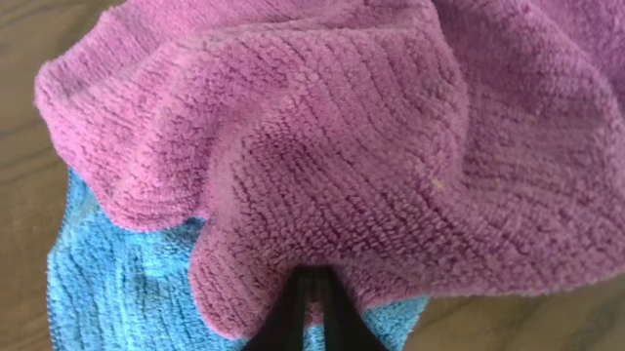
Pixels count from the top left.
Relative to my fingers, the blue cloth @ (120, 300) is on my left.
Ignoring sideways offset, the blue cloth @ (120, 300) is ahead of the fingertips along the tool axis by 3.6 cm.
